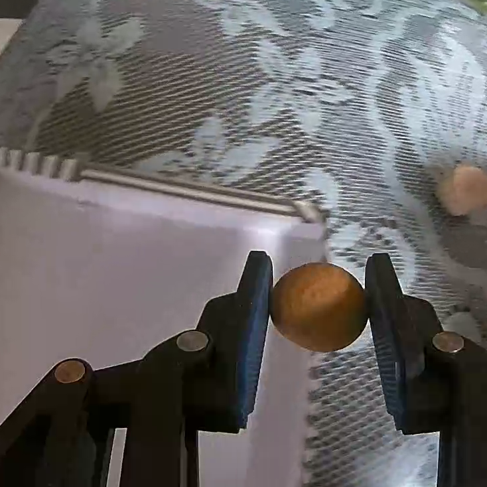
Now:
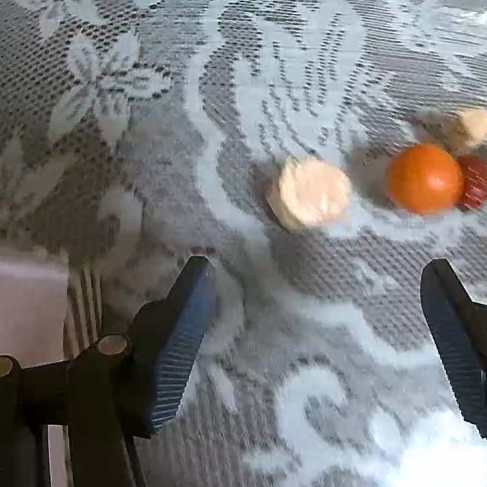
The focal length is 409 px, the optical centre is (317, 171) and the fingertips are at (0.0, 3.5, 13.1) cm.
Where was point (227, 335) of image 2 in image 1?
[406, 285]
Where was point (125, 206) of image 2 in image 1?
[326, 184]
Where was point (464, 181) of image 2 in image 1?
out of view
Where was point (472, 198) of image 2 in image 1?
out of view
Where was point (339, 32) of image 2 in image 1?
[468, 77]
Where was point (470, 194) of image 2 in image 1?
out of view
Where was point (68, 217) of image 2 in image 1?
[275, 188]
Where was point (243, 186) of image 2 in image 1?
[415, 181]
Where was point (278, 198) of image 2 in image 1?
[443, 193]
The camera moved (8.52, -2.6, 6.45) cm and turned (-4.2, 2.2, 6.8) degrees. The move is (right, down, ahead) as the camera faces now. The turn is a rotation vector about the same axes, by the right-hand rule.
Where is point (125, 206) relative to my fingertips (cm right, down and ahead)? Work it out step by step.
In image 1: (326, 184)
Lens distortion: too large to triangulate
Depth: about 17.5 cm
Right of the camera: about -8.9 cm
Down from the camera: about 1.6 cm
Offset = (right, down, depth) - fingertips = (-8.9, 1.6, 17.5) - (0.0, 3.5, 13.1) = (-8.9, -1.9, 4.4) cm
Between the fingers? no
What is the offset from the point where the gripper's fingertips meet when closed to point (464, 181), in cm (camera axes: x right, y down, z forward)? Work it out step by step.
In image 1: out of view, so can't triangulate
Depth: about 18.4 cm
Right of the camera: about 7.0 cm
Down from the camera: about 0.5 cm
Offset = (right, down, depth) - fingertips = (7.0, 0.5, 18.4) - (0.0, 3.5, 13.1) = (7.0, -3.0, 5.3) cm
Between the fingers? no
